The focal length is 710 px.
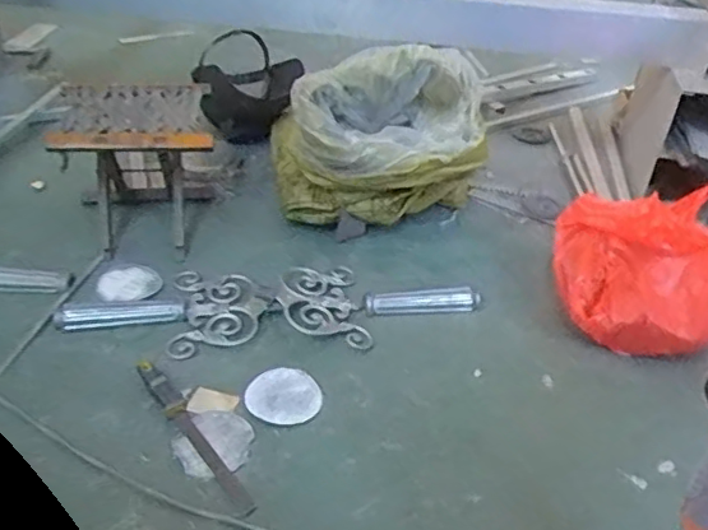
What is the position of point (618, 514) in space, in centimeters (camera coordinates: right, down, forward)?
(36.6, 34.6, 99.2)

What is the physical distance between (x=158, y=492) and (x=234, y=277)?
19.37 inches

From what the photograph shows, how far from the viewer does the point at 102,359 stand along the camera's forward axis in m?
1.154

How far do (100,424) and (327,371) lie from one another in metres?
0.358

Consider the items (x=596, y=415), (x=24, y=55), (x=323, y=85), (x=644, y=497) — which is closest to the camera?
(x=644, y=497)

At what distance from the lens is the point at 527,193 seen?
1732 mm

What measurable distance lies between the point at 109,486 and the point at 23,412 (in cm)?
21.0

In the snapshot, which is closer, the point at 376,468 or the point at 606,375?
the point at 376,468

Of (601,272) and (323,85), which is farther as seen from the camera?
(323,85)

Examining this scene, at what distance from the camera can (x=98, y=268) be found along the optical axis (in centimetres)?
136.4

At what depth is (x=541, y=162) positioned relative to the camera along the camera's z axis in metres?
1.867

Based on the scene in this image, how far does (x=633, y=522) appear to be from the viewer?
0.981 meters

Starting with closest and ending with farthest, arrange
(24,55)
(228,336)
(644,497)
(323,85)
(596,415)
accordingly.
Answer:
(644,497)
(596,415)
(228,336)
(323,85)
(24,55)

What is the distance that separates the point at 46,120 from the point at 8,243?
1.828 feet

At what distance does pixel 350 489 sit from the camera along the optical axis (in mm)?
994

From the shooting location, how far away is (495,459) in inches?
41.66

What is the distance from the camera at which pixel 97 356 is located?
3.815 ft

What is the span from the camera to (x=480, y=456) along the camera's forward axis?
3.477ft

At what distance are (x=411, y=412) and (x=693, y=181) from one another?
877mm

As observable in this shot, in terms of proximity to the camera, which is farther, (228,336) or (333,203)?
(333,203)

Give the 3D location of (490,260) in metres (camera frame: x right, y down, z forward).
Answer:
(0.293, -0.010, 1.532)

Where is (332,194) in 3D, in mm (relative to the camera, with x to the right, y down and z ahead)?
(-44, -145, 1465)

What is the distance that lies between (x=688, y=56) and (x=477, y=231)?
0.626 metres
